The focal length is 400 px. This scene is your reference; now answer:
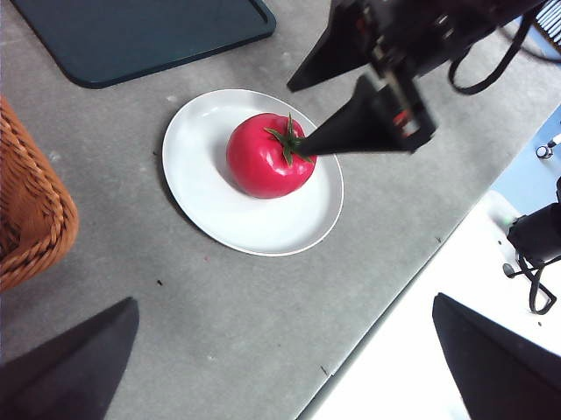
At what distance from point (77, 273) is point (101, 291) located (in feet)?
0.07

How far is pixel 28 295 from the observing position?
11.15 inches

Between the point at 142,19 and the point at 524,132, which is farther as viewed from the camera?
the point at 524,132

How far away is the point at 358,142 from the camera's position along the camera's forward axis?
10.77 inches

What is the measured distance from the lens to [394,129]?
254 mm

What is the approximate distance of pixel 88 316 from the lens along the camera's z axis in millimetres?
293

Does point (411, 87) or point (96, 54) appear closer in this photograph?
point (411, 87)

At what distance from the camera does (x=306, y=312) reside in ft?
1.20

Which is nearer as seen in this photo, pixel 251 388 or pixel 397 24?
pixel 397 24

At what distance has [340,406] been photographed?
0.34 m

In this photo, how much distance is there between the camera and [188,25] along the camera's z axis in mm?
451

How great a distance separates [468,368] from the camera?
0.332ft

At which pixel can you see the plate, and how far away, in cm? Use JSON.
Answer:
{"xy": [211, 211], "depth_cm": 36.7}

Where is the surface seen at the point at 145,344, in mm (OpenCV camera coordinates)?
(-107, 101, 301)

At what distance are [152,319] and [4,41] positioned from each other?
283 mm

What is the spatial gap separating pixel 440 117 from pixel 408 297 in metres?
0.30

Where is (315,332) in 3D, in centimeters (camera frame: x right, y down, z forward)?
(2.5, 11.1, 36.2)

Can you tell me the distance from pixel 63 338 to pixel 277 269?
28.3cm
